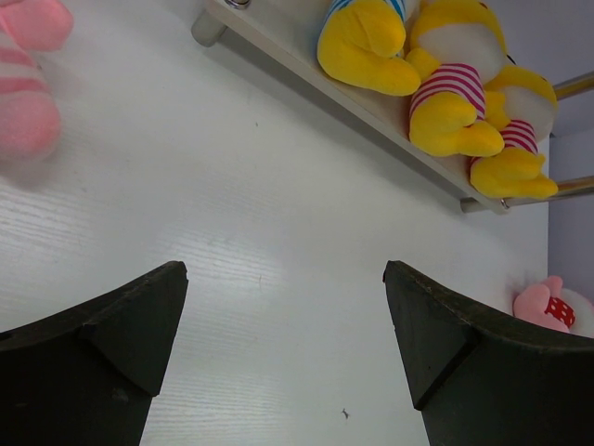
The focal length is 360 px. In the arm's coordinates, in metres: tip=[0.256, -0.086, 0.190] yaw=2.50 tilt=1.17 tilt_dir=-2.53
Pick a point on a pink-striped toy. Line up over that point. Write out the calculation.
Pink-striped toy: at (35, 25)
Where the gripper would land: (161, 281)
Offset right in the picture ≈ -0.098 m
Offset up in the picture ≈ 0.143 m
Picture right, in the arm's axes = (cos(yaw), sin(yaw)) = (cos(2.50), sin(2.50)) = (-0.801, 0.598)
Picture up, in the arm's axes = (-sin(yaw), cos(yaw)) = (-0.598, -0.801)
Move = offset right × picture right + offset up × picture up = -0.098 × (-0.801, 0.598) + 0.143 × (-0.598, -0.801) = (-0.007, -0.173) m
Goal = tip + move = (0.256, -0.086) + (-0.007, -0.173) = (0.249, -0.259) m
Length of the move = √((-0.007)² + (-0.173)²) = 0.173 m
Lined up to begin with (within 0.02 m)? 0.173 ≥ 0.02, so no
